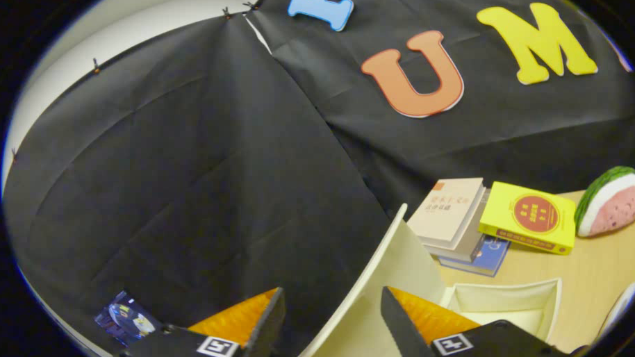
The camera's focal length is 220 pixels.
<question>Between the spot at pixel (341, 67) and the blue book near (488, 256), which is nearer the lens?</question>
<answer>the blue book near (488, 256)</answer>
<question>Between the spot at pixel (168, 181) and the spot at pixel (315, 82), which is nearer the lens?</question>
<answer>the spot at pixel (168, 181)</answer>
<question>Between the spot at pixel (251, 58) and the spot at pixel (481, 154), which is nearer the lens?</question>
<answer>the spot at pixel (481, 154)</answer>
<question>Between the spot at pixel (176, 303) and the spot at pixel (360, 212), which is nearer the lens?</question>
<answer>the spot at pixel (176, 303)</answer>
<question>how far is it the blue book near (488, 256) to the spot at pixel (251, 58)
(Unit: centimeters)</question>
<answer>about 112 centimeters</answer>
